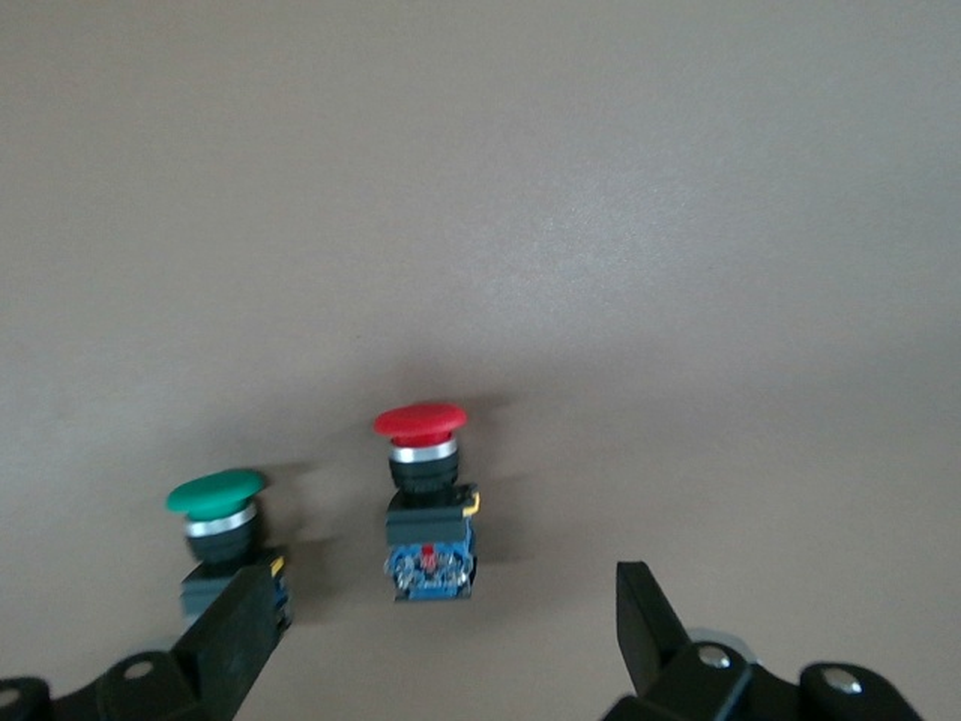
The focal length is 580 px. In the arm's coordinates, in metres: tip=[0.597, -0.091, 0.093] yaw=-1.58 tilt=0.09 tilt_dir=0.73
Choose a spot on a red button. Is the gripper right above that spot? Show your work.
Red button: at (425, 503)
Spot straight below the gripper: (468, 492)
Offset right in the picture: about -0.018 m
Offset up in the picture: about -0.003 m
Picture right, in the arm's axes = (cos(yaw), sin(yaw)) = (cos(-1.58), sin(-1.58)) = (-0.009, -1.000)
Picture up, in the arm's axes = (-sin(yaw), cos(yaw)) = (1.000, -0.009)
Move = offset right * picture right + offset up * picture up = -0.018 * (-0.009, -1.000) + (-0.003) * (1.000, -0.009) = (-0.003, 0.018) m
New position = tip + move = (0.597, -0.091) + (-0.003, 0.018) = (0.594, -0.073) m
Distance to move = sqrt((-0.003)^2 + 0.018^2) = 0.018 m
Lined up (within 0.02 m)? 0.018 < 0.02, so yes
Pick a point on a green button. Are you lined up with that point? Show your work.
Green button: at (225, 541)
Spot straight below the gripper: (468, 492)
Offset right in the picture: about -0.105 m
Offset up in the picture: about -0.021 m
Picture right, in the arm's axes = (cos(yaw), sin(yaw)) = (cos(-1.58), sin(-1.58)) = (-0.009, -1.000)
Picture up, in the arm's axes = (-sin(yaw), cos(yaw)) = (1.000, -0.009)
Move = offset right * picture right + offset up * picture up = -0.105 * (-0.009, -1.000) + (-0.021) * (1.000, -0.009) = (-0.020, 0.105) m
New position = tip + move = (0.597, -0.091) + (-0.020, 0.105) = (0.577, 0.014) m
Distance to move = sqrt((-0.020)^2 + 0.105^2) = 0.107 m
Lined up (within 0.02 m)? 0.107 >= 0.02, so no
